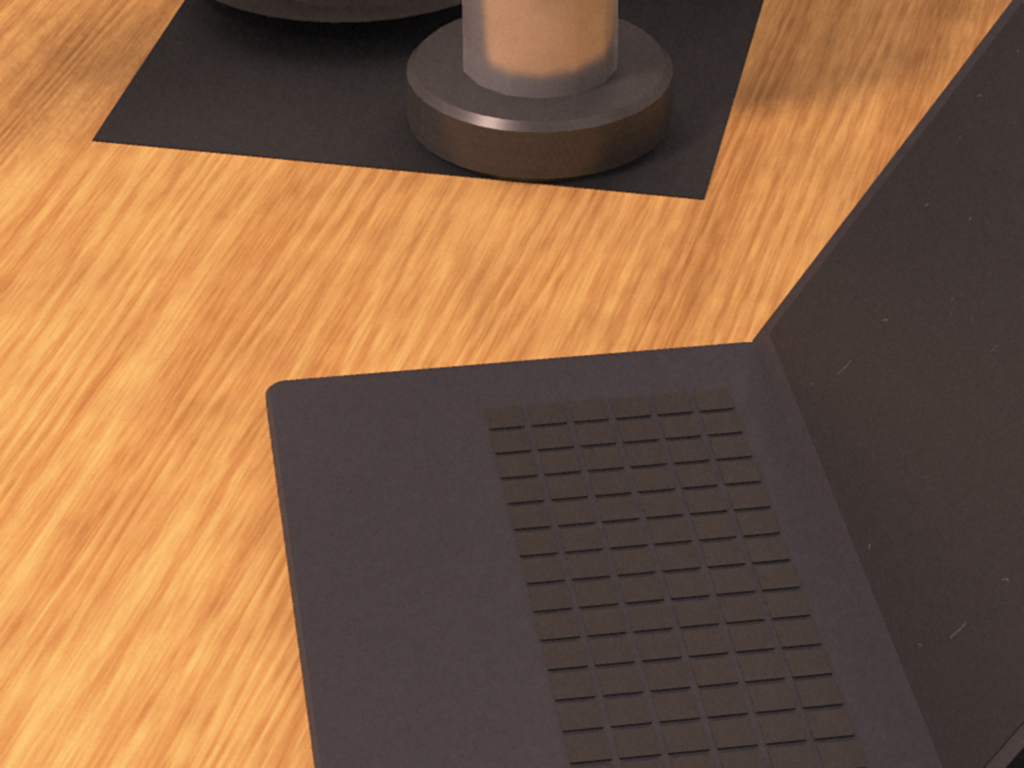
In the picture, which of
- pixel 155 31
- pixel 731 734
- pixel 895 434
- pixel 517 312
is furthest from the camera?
pixel 155 31

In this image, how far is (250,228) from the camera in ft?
4.914

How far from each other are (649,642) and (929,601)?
113 mm

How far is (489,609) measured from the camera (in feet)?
3.997

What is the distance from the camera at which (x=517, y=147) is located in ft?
4.984

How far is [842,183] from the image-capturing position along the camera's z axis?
153.2cm

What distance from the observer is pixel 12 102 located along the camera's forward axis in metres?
1.611

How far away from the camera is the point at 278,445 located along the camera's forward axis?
4.321 feet

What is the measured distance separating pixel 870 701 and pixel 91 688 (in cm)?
31.0

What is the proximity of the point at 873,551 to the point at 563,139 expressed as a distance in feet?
1.218

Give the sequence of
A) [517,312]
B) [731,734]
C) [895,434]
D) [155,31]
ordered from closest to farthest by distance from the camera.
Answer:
[731,734], [895,434], [517,312], [155,31]

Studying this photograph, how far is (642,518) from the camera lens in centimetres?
127.0

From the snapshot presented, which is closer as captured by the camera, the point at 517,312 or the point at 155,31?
the point at 517,312

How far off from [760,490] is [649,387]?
0.093 metres

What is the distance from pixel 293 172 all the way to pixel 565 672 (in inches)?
17.59

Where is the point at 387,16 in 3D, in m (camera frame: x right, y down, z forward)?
(-0.069, -0.204, 1.655)

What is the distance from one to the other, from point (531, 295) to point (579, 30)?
159mm

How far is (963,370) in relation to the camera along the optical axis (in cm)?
122.1

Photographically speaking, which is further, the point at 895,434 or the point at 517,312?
the point at 517,312

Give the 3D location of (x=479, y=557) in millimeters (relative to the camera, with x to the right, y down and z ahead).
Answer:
(-14, 73, 1248)

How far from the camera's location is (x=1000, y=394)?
1.190 m

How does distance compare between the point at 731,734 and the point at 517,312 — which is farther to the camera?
the point at 517,312

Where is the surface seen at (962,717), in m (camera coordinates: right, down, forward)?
(0.170, 0.126, 1.124)
